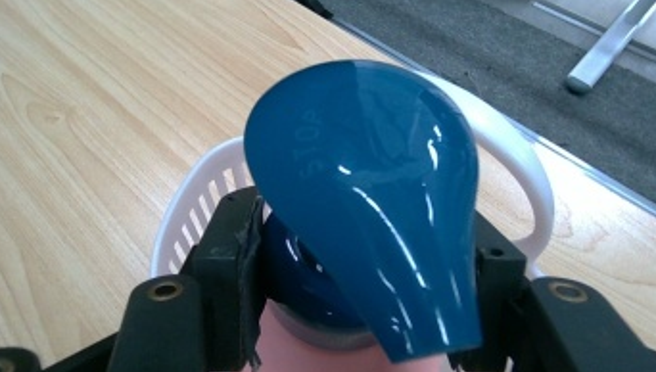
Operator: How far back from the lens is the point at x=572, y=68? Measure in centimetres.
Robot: 119.1
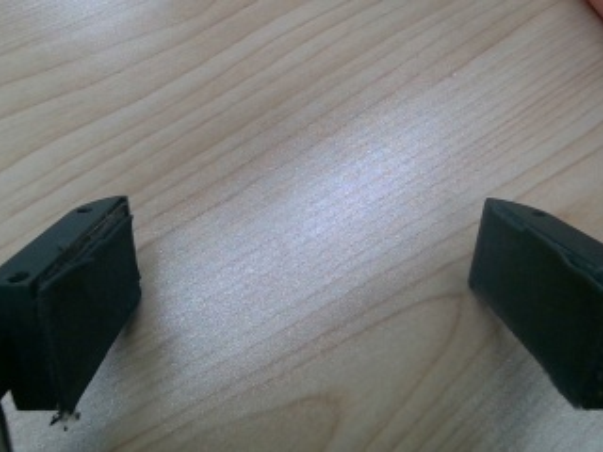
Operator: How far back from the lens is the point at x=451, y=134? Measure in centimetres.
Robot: 12.9
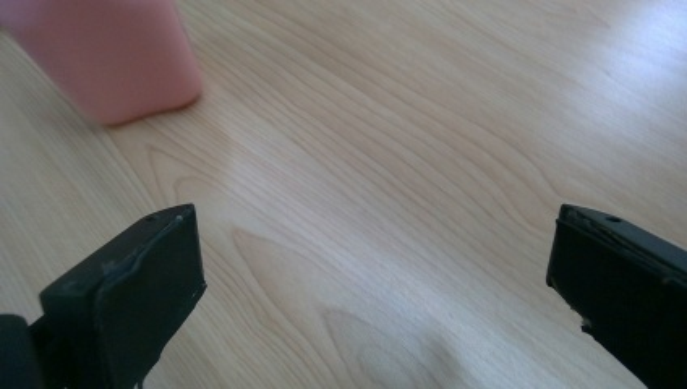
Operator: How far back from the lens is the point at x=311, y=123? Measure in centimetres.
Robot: 20.0
